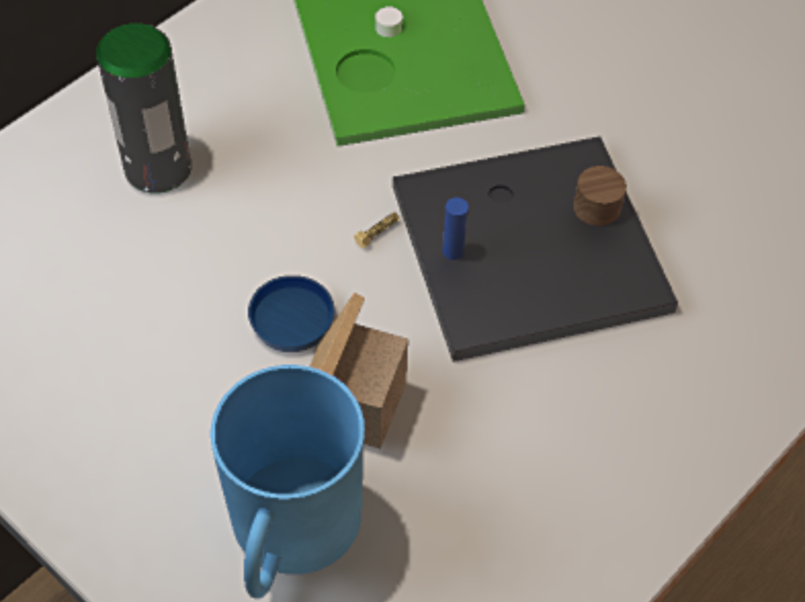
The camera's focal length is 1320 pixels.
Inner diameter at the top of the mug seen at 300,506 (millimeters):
87
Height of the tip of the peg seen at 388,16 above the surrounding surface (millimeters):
13
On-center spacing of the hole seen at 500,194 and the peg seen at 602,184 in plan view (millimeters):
74
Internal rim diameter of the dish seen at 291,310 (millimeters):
58
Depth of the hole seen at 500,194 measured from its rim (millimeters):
4
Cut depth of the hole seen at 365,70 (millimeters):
6
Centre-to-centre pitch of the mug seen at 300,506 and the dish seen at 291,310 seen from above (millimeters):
157
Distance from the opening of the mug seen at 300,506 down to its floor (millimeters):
112
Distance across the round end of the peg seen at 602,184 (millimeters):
36
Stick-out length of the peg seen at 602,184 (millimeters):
27
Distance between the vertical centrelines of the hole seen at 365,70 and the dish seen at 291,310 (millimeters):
248
